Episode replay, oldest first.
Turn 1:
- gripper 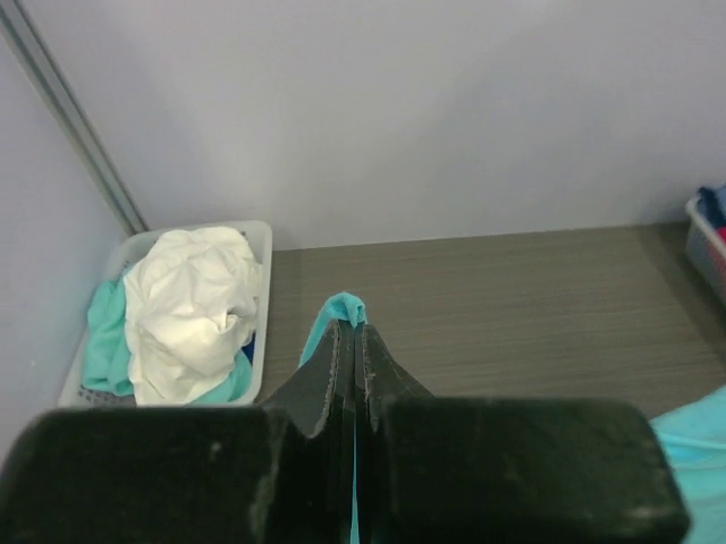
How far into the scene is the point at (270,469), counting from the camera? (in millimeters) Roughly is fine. 32
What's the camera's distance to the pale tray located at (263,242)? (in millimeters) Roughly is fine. 743
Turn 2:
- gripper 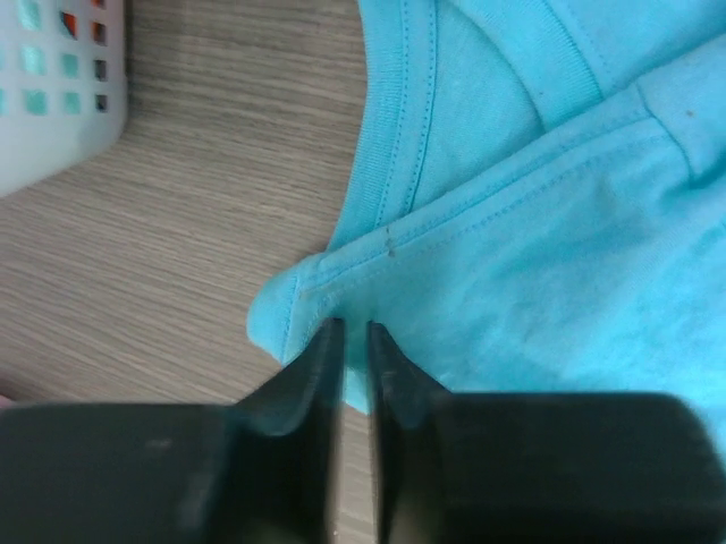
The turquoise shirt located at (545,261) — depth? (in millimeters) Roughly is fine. 128
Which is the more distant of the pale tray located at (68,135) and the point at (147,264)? point at (147,264)
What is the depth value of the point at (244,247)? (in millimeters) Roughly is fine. 170
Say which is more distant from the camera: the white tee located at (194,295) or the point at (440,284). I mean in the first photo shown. point at (440,284)
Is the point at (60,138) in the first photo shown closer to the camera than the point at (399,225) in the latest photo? No
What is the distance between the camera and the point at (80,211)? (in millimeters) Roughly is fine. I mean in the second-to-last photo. 645
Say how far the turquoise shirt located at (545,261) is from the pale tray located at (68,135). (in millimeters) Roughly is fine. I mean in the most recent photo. 146
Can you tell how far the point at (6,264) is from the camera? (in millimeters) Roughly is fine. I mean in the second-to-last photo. 504
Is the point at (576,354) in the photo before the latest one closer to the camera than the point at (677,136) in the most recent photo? No
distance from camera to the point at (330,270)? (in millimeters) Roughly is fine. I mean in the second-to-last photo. 819
